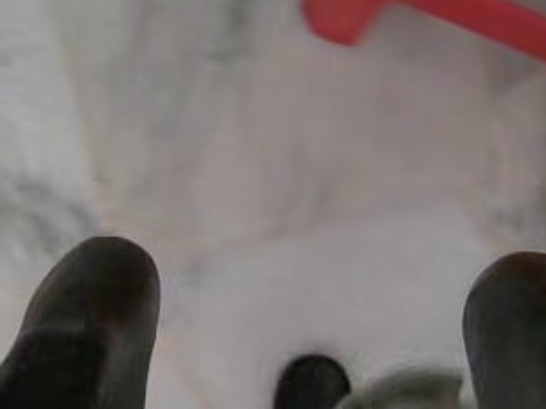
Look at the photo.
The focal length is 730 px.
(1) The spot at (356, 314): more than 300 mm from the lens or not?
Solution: Yes
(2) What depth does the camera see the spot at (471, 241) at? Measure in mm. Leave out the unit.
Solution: 668
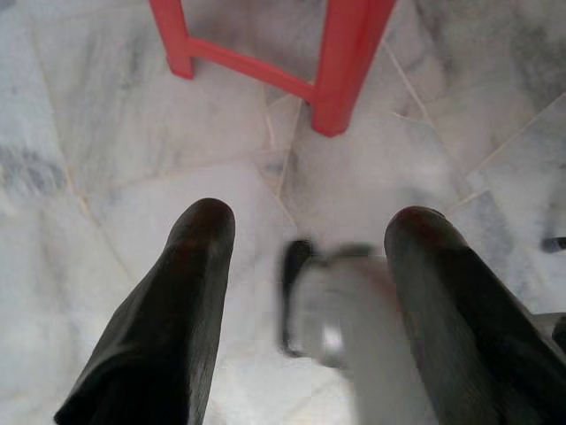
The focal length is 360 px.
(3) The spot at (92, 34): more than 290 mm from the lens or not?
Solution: Yes
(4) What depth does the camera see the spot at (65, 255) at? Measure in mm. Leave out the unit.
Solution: 628
